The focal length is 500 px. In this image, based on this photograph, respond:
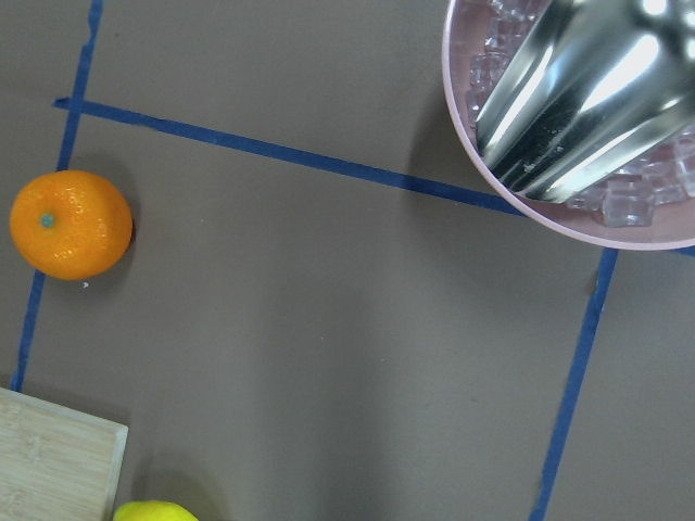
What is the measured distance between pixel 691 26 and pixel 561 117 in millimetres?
75

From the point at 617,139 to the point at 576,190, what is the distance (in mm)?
34

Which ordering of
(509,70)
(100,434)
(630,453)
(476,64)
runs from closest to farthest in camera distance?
(509,70) < (476,64) < (630,453) < (100,434)

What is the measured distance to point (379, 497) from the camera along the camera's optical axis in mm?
374

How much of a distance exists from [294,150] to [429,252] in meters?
0.123

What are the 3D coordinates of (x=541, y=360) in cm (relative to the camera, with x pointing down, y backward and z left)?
(7.3, -35.7, -13.8)

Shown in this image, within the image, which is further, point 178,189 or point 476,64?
point 178,189

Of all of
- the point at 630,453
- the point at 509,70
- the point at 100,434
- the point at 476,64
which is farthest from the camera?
the point at 100,434

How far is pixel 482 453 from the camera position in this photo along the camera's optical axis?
0.364 m

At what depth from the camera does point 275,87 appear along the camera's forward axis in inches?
14.37

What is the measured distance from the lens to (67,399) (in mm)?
395

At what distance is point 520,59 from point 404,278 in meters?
0.162

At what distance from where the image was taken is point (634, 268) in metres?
0.347

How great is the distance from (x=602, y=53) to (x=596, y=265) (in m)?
0.146

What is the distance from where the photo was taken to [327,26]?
0.359 m

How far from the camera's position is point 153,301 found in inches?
15.10

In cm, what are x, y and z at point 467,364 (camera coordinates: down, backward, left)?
(7.6, -36.2, -8.7)

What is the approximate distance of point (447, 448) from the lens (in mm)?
367

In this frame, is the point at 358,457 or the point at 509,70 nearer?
the point at 509,70

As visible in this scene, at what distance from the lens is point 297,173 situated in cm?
36.7

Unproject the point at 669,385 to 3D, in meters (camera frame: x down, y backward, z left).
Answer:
(0.089, -0.349, -0.225)

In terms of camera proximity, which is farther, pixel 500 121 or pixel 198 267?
pixel 198 267

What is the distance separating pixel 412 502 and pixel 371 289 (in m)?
0.161
